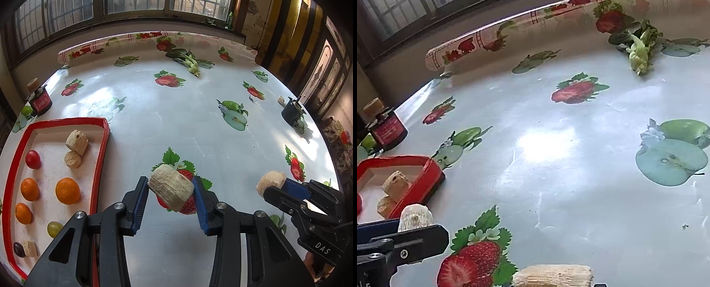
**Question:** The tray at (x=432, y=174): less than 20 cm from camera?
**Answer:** no

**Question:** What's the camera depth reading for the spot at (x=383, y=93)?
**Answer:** 208.2 cm

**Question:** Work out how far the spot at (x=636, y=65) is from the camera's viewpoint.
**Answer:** 35.7 cm

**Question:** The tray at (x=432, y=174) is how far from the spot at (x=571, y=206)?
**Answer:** 16.3 cm

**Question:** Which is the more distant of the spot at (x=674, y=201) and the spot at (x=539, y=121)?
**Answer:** the spot at (x=539, y=121)

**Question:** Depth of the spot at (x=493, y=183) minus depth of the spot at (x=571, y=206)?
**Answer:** 6.0 cm

